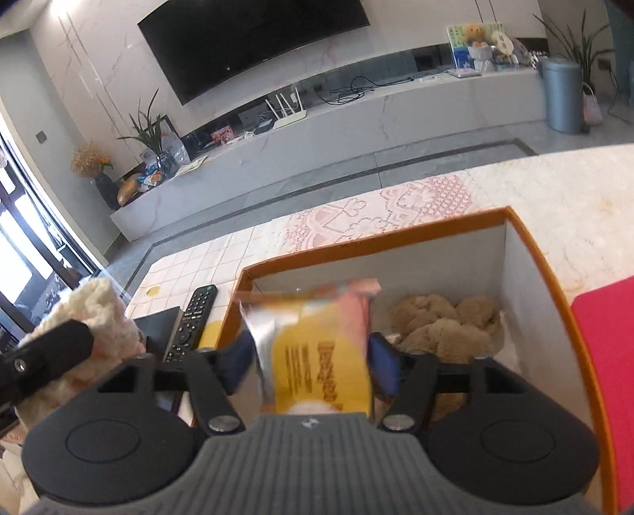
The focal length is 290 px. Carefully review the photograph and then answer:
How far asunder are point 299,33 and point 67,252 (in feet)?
8.322

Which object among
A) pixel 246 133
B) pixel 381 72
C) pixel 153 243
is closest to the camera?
pixel 381 72

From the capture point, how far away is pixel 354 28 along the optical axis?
115.0cm

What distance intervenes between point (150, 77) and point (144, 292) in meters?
1.686

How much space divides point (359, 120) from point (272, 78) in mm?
586

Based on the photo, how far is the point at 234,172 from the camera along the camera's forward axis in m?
1.665

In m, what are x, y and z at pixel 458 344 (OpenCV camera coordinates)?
(0.094, 0.050, 0.174)

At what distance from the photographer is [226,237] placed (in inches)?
22.27

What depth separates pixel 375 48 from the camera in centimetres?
128.8

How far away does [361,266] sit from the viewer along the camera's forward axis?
230mm

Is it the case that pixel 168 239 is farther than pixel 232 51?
Yes

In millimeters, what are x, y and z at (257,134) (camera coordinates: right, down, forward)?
(-323, -758, 1553)

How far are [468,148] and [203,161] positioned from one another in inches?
58.58

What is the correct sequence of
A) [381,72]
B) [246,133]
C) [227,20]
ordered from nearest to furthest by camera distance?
[227,20], [381,72], [246,133]

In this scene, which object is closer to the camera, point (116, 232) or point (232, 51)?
point (232, 51)

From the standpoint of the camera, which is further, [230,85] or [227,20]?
[230,85]

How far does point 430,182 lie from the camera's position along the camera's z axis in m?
0.450

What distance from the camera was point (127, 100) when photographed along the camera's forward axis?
1500 millimetres

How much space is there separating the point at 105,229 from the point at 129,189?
567mm

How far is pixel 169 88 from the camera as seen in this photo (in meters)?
1.478

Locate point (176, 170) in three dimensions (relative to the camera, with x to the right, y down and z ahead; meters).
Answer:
(-0.907, -0.643, 1.744)

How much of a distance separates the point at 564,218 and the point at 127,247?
2.665m

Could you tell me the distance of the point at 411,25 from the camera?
1152 mm
